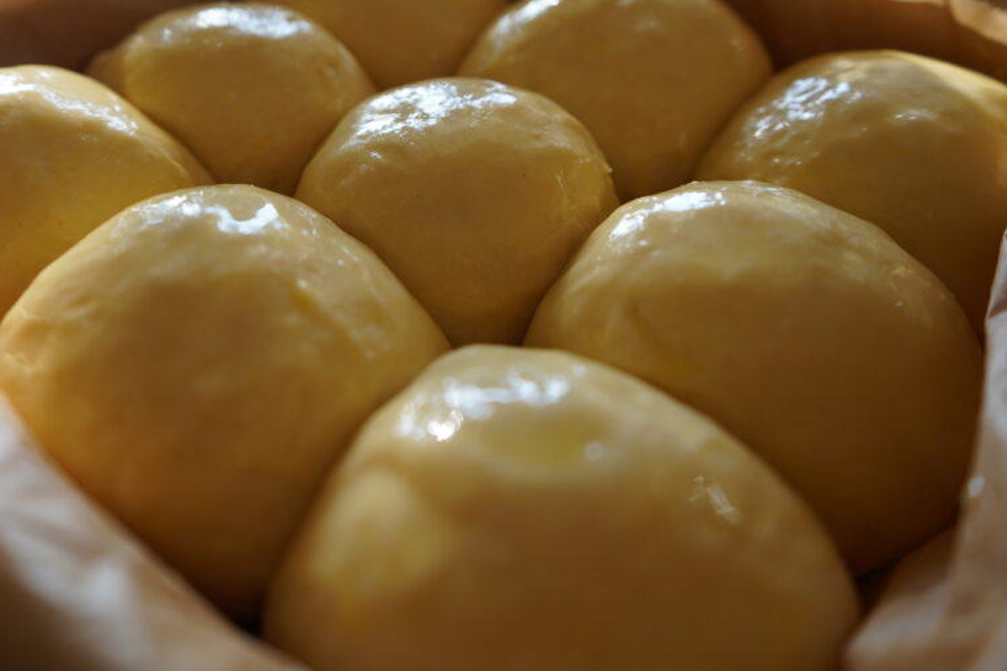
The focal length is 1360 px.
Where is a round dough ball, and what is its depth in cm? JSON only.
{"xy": [208, 370], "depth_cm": 20.8}
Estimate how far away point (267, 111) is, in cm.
28.7
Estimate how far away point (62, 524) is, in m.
0.182
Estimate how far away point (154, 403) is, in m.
0.207
